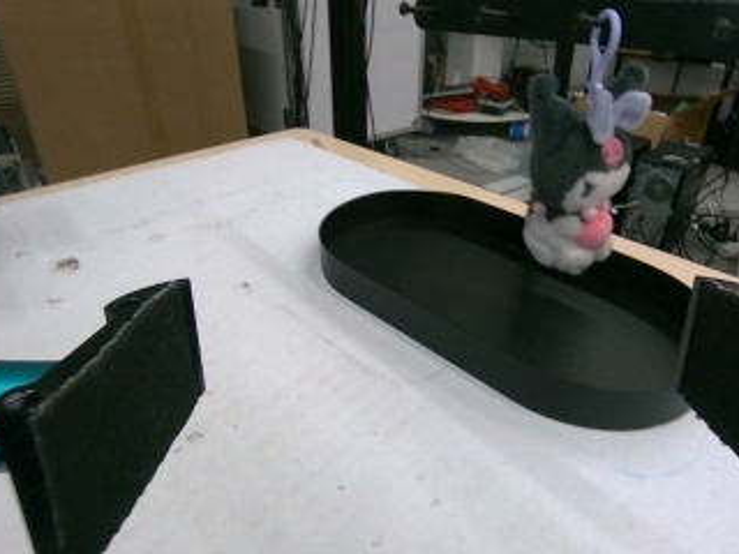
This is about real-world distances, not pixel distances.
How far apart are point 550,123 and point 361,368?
180 mm

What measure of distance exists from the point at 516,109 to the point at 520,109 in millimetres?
31

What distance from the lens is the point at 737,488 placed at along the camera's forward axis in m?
0.231

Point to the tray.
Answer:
[391,282]

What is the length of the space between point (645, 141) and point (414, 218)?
1.458 m

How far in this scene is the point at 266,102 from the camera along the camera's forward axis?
230.9cm

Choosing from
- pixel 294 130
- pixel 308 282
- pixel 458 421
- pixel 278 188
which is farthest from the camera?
pixel 294 130

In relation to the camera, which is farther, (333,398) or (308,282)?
(308,282)

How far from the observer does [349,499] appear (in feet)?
0.752

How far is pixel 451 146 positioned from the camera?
260.7cm

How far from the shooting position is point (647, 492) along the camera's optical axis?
0.230 meters

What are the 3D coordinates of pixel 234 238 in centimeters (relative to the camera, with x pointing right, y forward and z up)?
(-12.1, 45.2, 3.4)

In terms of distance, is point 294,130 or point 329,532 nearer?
point 329,532

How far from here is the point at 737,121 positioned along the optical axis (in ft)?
6.682

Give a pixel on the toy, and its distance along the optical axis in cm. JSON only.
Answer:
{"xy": [576, 174], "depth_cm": 29.1}

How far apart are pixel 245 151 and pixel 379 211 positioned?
285mm

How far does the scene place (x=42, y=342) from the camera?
1.076ft

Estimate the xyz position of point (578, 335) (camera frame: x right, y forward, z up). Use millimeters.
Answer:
(138, 326, -39)

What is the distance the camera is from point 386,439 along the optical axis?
0.848ft
